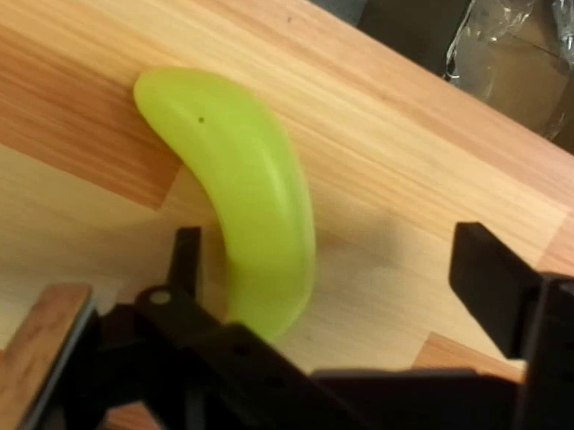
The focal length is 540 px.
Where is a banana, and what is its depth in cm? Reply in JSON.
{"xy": [208, 117], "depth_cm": 14.7}
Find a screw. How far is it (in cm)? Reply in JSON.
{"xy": [160, 296], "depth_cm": 11.7}
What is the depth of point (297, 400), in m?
0.080
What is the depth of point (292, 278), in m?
0.160
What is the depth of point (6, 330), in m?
0.170
